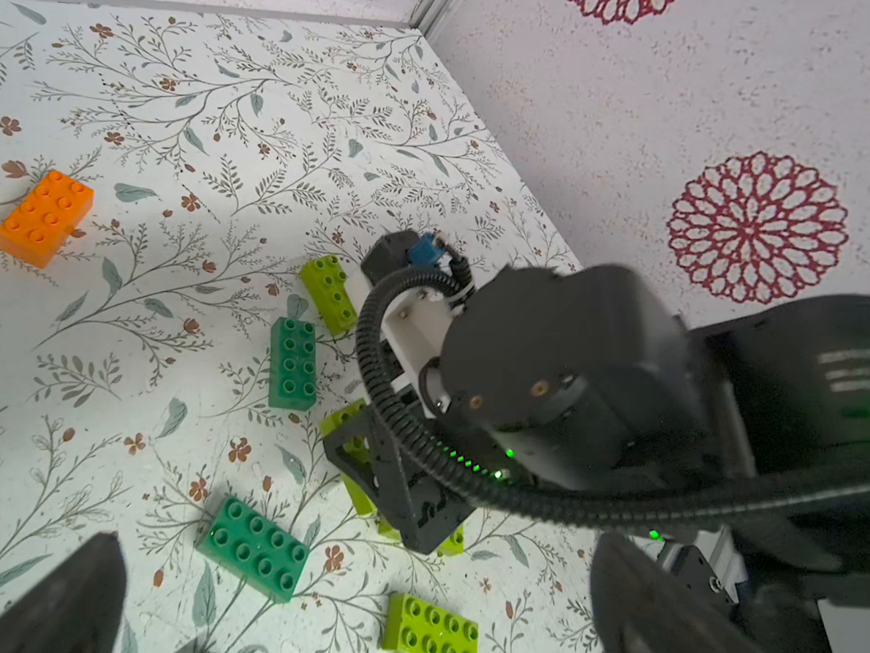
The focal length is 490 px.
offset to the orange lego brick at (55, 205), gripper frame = left 21.8 cm, then down 2.6 cm, then forward 27.0 cm
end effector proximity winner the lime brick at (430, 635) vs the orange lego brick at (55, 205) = lime brick
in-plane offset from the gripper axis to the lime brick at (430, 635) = right 4.4 cm, then down 26.0 cm
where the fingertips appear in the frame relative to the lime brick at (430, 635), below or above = above
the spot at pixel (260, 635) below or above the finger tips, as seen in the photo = below
